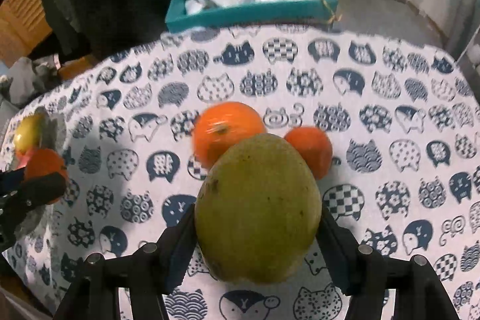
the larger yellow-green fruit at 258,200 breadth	6 cm
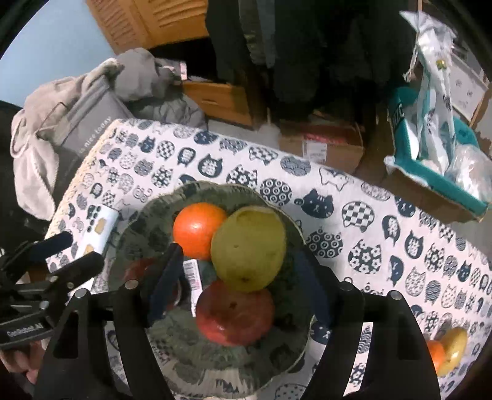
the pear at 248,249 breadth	6 cm
